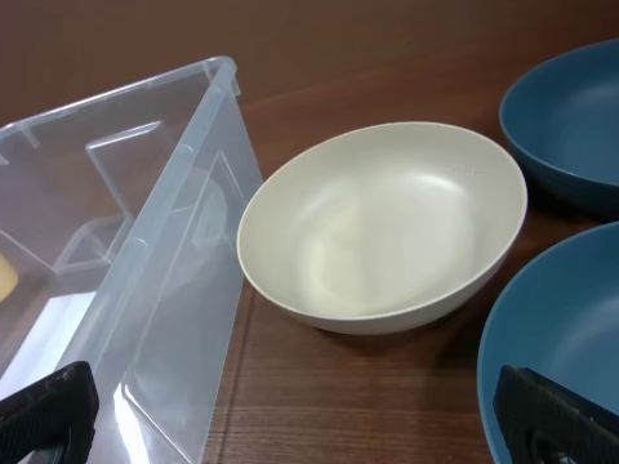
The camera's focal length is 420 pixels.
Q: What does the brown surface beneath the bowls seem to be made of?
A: Wood
Q: What is the true 3D distance from the cream bowl at <382, 226> to pixel <569, 196>?
A: Approximately 13.2 centimetres
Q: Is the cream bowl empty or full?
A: Empty
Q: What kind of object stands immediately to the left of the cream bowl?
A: A clear bin
